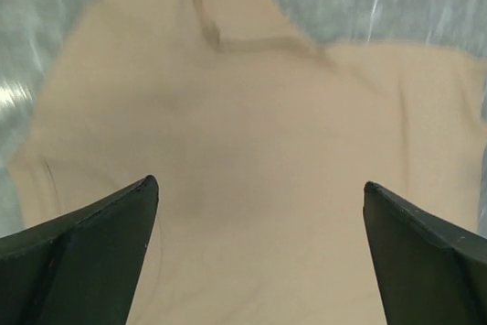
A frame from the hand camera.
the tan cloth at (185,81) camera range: 32 cm
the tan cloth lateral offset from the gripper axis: 8 cm left
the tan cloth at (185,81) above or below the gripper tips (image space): above
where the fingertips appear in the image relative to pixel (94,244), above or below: above
